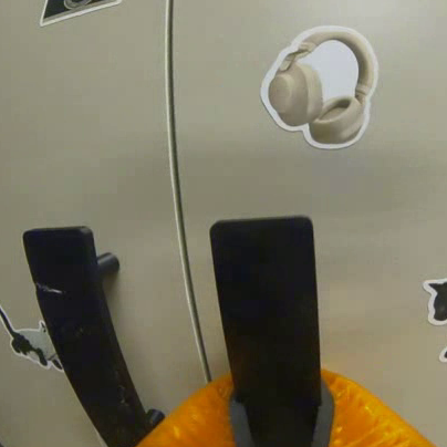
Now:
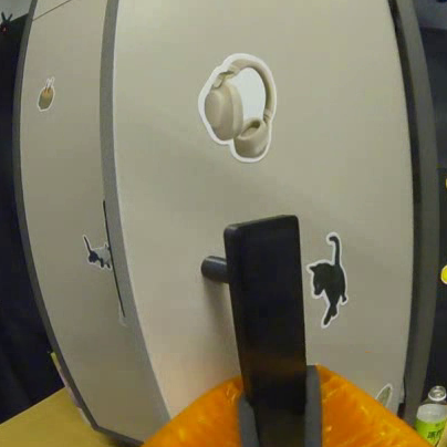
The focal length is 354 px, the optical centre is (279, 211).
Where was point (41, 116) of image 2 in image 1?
out of view
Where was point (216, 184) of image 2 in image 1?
moved
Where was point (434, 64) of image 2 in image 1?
out of view
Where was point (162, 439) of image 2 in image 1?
on the gripper
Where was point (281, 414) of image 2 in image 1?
on the gripper
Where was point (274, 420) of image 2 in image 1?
on the gripper
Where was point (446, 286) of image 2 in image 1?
out of view
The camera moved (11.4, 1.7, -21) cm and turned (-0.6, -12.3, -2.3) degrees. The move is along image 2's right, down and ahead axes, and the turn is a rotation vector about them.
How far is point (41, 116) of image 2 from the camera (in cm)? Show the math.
Match in image 1: out of view, so can't triangulate
Depth by eye: about 38.3 cm
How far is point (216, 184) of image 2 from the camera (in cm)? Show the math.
Match in image 1: it moved, so can't triangulate
Depth by eye: about 13.9 cm
